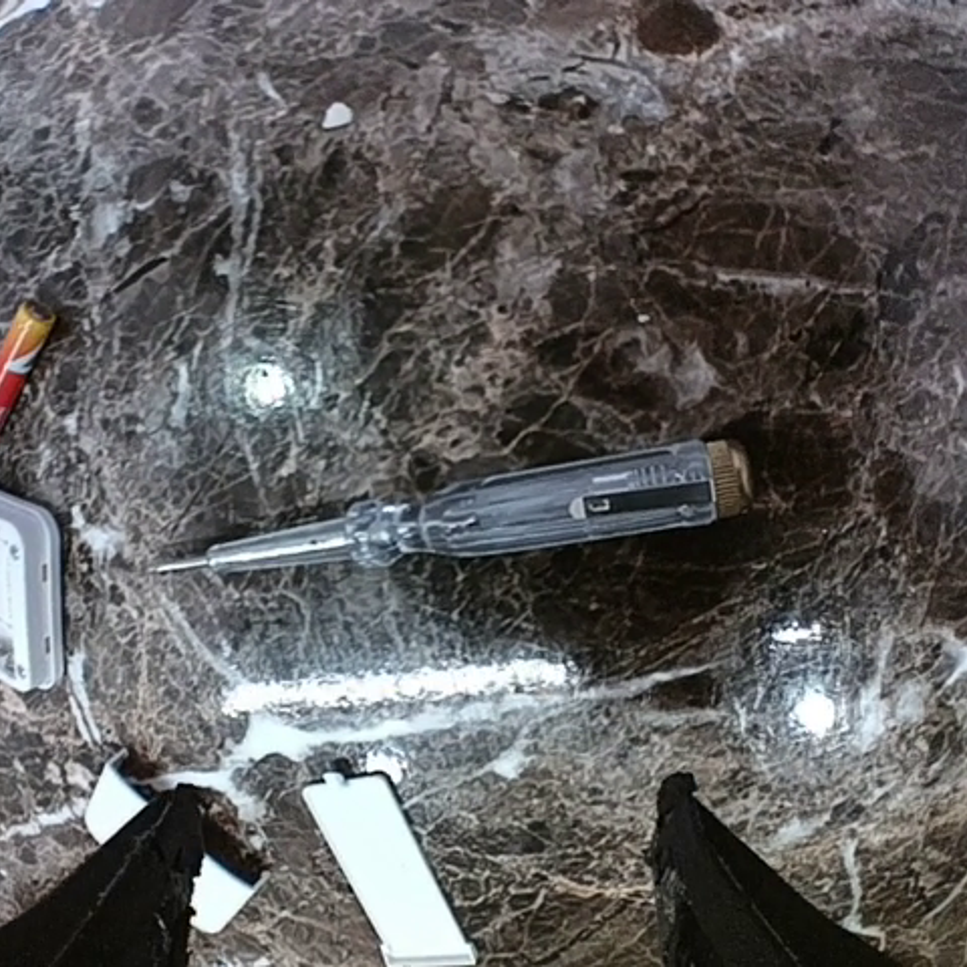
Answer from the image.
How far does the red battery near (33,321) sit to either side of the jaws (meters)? Left 0.098 m
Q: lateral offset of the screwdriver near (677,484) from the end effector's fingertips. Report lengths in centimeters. Right 4.0 cm
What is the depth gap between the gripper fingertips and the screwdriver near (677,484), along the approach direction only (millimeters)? 33 mm
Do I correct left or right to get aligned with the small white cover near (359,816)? Left
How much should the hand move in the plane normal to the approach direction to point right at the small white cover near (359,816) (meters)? Left 0.016 m / down 0.050 m
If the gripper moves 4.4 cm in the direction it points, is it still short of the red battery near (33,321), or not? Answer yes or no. Yes
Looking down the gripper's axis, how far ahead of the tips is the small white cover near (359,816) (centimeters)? 4.1 cm
